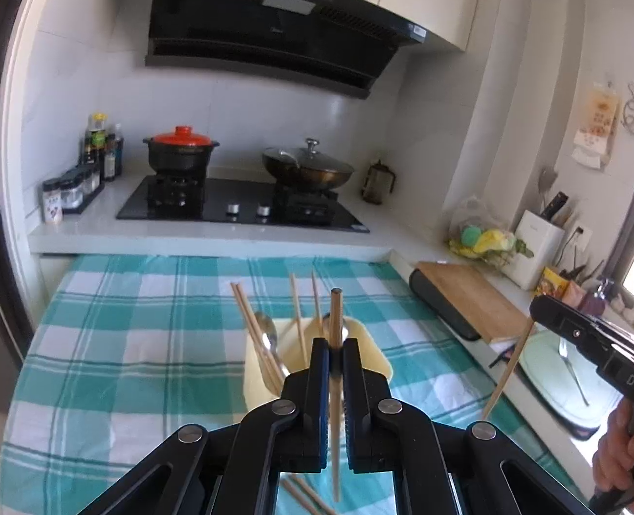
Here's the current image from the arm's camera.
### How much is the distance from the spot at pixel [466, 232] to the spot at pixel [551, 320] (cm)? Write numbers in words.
Eighty-five centimetres

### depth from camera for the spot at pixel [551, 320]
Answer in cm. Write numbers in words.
Fifteen centimetres

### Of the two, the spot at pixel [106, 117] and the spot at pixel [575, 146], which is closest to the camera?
The spot at pixel [575, 146]

